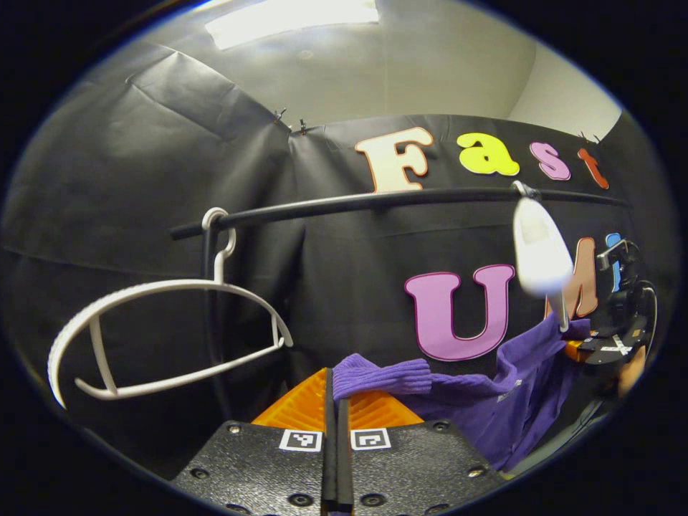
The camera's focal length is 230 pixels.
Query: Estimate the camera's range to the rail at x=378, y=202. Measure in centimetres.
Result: Maybe 20.7 cm.
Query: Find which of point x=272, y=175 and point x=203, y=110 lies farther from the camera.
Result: Point x=272, y=175, I'd say.
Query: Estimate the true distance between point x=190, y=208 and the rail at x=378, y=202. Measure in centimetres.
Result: Just about 33.4 cm.
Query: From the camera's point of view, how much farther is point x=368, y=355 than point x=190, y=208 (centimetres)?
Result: Point x=368, y=355 is farther by 17.1 cm.
